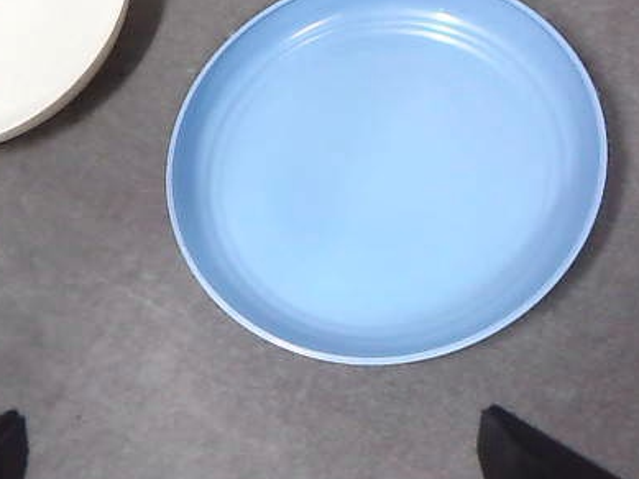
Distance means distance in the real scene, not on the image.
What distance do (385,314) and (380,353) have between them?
2.3 cm

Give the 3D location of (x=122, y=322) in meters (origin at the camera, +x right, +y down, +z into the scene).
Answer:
(-0.099, 0.042, 0.365)

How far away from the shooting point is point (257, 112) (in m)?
0.383

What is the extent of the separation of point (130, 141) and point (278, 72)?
0.292ft

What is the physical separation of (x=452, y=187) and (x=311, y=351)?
10.4cm

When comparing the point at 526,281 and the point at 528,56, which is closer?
the point at 526,281

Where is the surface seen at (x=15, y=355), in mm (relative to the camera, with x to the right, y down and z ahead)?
(-155, 59, 367)

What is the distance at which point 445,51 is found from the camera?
0.380 m

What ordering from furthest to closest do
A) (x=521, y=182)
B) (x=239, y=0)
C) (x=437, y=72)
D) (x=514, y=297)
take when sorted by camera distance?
(x=239, y=0) → (x=437, y=72) → (x=521, y=182) → (x=514, y=297)

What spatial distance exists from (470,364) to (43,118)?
0.254 meters

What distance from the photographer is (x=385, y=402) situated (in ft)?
1.090

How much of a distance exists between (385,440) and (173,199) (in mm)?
150

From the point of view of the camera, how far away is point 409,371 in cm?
33.6

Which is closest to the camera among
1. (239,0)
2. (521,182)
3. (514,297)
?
(514,297)

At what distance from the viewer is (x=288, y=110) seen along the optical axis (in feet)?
1.254

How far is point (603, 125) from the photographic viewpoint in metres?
0.335

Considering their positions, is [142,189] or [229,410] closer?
[229,410]

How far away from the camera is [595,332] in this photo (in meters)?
0.329

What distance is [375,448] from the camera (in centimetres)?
32.6

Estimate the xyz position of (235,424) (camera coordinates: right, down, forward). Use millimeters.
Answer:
(-39, 86, 339)

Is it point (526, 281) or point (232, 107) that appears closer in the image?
point (526, 281)

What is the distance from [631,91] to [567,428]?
161 mm

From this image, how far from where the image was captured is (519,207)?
1.137ft
